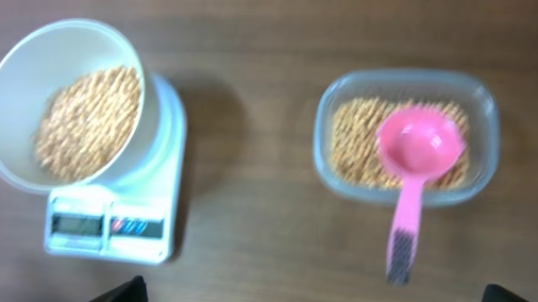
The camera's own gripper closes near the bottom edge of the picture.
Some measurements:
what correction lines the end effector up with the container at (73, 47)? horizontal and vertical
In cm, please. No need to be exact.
25 to the left; 4 up

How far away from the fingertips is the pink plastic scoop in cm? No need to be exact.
27

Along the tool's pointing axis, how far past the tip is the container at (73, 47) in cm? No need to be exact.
31

